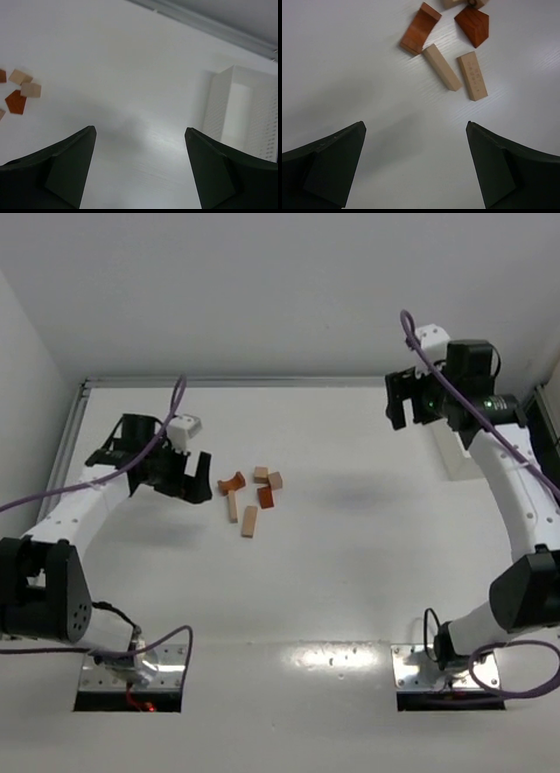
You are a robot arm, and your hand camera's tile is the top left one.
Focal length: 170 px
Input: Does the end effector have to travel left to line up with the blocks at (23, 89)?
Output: yes
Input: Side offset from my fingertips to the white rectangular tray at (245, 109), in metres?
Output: right by 0.277 metres
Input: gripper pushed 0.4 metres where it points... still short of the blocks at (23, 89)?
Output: no
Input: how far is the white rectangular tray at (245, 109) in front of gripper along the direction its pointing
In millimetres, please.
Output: 203 millimetres
